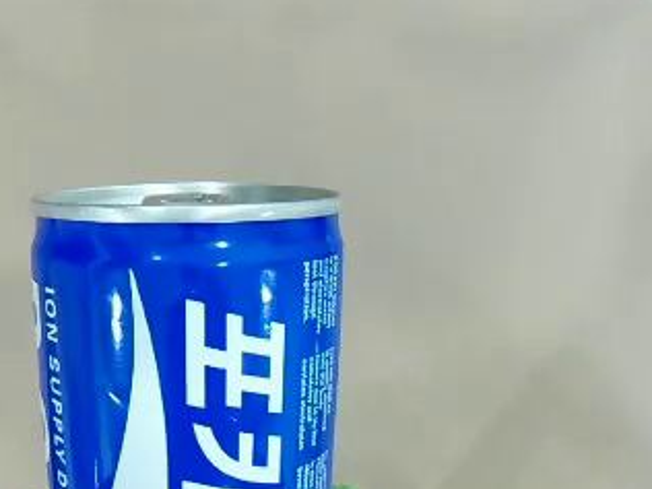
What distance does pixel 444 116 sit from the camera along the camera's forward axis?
0.396m

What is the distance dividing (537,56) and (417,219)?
0.115 metres

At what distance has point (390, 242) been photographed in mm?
404

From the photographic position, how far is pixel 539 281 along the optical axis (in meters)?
0.427

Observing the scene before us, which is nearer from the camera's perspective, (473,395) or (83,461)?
(83,461)

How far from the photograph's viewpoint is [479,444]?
441 millimetres

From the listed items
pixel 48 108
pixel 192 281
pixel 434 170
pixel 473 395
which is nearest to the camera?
pixel 192 281

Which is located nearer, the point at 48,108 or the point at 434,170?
the point at 48,108

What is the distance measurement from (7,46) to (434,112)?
0.222 meters

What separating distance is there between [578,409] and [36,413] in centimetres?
32.9

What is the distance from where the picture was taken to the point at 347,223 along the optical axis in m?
0.397

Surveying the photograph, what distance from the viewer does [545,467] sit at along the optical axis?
17.89 inches

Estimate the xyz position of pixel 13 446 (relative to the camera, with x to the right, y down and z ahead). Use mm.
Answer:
(-175, 113, 386)

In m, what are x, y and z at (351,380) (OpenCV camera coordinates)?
(0.015, 0.075, 0.416)

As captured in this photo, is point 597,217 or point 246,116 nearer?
point 246,116

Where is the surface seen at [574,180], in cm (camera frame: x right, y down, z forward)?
(14.4, -3.9, 41.9)

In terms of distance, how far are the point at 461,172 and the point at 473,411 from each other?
5.55 inches

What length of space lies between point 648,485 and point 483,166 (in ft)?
0.852

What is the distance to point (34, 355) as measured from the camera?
14.90 inches

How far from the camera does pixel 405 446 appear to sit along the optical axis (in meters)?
0.431

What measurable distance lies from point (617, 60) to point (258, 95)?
21.1cm

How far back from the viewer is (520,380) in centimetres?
43.7

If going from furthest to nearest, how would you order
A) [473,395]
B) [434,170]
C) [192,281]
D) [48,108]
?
[473,395] → [434,170] → [48,108] → [192,281]
